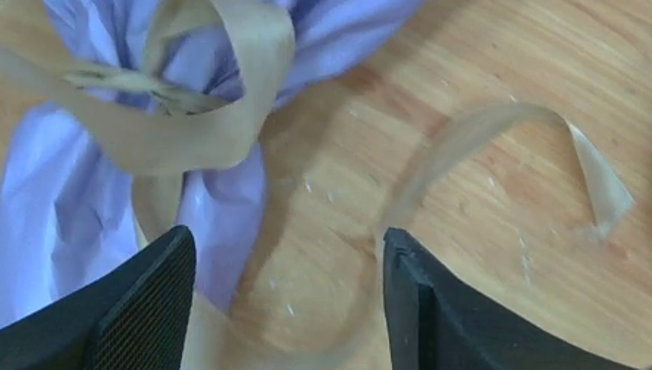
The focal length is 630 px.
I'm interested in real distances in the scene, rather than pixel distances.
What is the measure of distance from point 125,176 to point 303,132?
0.086 metres

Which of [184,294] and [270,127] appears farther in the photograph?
[270,127]

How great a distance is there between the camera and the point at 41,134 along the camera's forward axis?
0.783 feet

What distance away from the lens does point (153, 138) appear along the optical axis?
0.745 ft

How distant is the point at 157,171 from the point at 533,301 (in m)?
0.170

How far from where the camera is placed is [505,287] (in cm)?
28.0

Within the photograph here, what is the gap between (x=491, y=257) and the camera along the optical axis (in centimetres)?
28.2

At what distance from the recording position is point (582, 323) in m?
0.278

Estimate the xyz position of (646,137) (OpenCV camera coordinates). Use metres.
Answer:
(0.148, -0.022, 0.292)

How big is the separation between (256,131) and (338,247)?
0.073 m

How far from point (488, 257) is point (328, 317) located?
2.97 inches

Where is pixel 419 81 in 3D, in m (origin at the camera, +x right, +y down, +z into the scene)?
(0.043, -0.048, 0.293)

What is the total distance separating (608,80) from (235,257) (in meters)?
0.191

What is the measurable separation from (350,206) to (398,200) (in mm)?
22

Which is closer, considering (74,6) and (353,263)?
(74,6)

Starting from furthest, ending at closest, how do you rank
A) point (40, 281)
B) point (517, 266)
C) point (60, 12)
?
point (517, 266) → point (60, 12) → point (40, 281)

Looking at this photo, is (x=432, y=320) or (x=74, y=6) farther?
(x=74, y=6)

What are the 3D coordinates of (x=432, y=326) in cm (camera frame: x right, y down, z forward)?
(1.5, 2.0, 9.3)

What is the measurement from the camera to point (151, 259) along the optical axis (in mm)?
121

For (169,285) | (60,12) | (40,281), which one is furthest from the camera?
(60,12)

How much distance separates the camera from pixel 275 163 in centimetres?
28.5

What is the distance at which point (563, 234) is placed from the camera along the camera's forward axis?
11.19 inches

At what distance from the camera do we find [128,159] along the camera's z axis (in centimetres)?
22.6
